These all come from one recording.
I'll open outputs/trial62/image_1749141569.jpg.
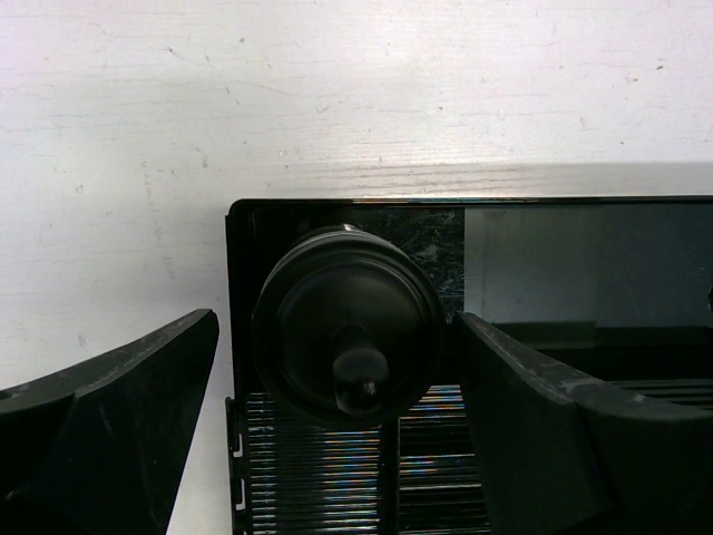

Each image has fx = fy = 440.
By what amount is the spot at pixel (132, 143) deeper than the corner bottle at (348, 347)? 115 mm
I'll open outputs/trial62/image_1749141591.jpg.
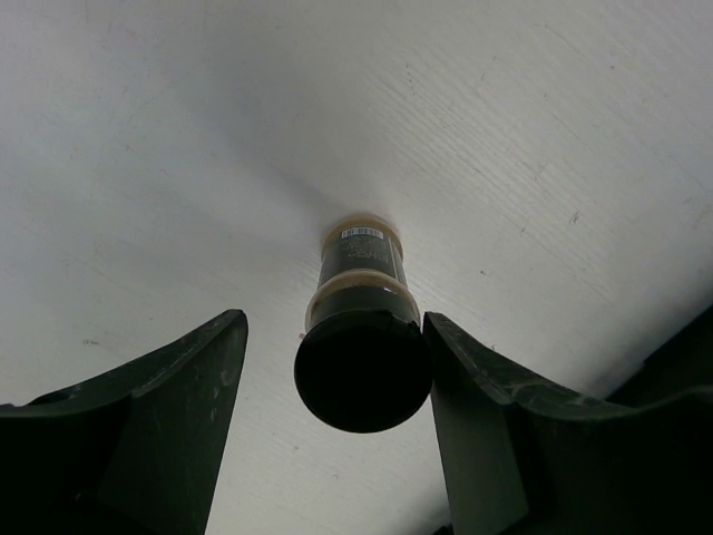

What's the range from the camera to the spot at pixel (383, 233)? 211 mm
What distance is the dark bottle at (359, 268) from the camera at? 160 mm
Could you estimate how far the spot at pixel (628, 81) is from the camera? 193 mm
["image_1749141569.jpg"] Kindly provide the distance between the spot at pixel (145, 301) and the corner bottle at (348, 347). 168 mm
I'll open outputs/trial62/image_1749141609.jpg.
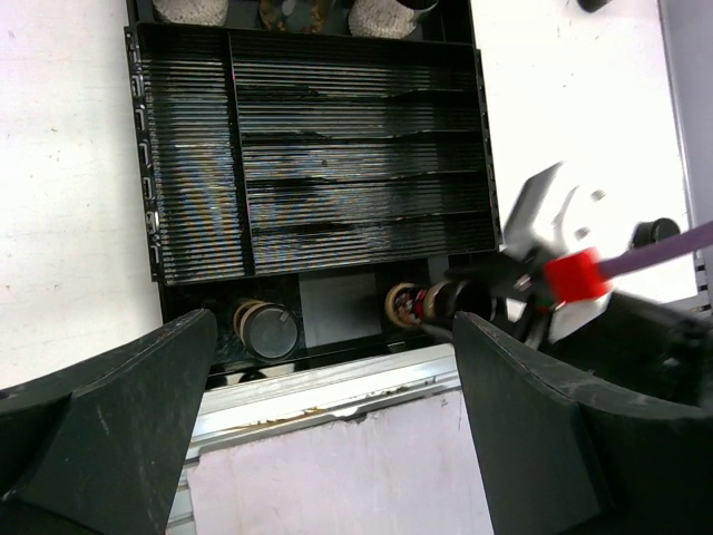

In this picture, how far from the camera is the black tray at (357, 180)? 440 mm
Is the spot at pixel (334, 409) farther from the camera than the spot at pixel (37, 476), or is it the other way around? the spot at pixel (334, 409)
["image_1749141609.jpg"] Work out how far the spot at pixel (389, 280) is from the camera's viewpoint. 456 mm
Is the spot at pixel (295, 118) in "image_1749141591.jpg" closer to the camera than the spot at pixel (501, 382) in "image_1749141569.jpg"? no
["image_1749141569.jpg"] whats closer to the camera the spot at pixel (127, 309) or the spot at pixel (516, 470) the spot at pixel (516, 470)
